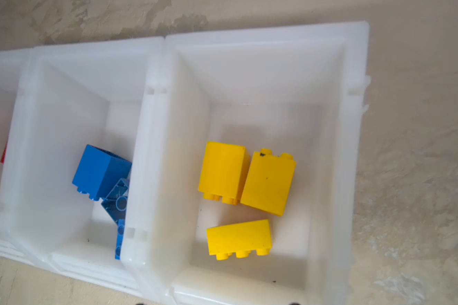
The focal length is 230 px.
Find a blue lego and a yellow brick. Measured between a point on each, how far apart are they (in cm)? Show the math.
Blue lego: at (104, 168), depth ≈ 21.6 cm
Yellow brick: at (238, 238), depth ≈ 17.5 cm
Offset in the image plane ≈ 13.0 cm
Depth offset = 21.6 - 17.5 = 4.1 cm
Distance = √(offset in the image plane² + depth offset²) = √(13.0² + 4.1²) = 13.6 cm
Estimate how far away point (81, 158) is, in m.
0.22
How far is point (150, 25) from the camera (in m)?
0.26
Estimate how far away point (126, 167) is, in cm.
23.7
